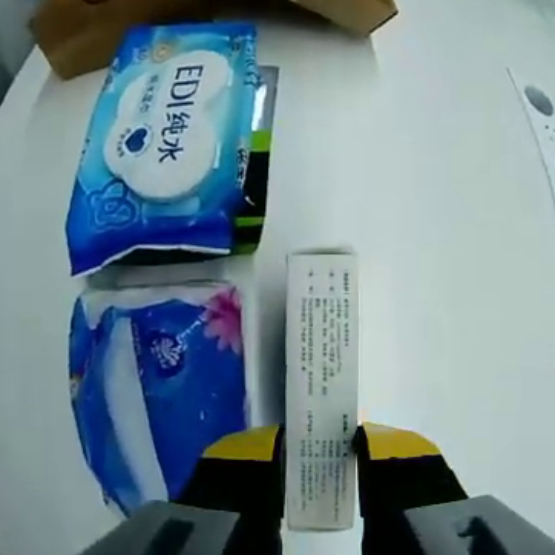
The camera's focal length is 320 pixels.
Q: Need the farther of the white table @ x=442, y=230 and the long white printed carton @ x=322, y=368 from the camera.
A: Farther: the white table
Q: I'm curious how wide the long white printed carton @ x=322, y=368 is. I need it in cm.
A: Probably around 2.7 cm.
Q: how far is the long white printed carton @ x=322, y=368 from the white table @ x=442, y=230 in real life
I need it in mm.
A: Close to 131 mm.
